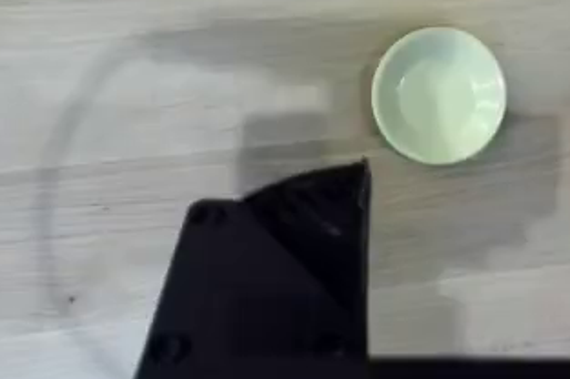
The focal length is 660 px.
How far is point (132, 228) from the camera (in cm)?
37.9
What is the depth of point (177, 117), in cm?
38.0
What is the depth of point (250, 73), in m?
0.384
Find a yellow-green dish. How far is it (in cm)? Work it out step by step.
Pixel: (437, 95)
Opposite edges: (370, 96), (507, 96)
Size in the image = 507 - 370 = 137 px
Physical size ≈ 8.1 cm
Distance from the camera = focal length * physical size / size in the image = 660 * 8.1 / 137 = 39.0 cm
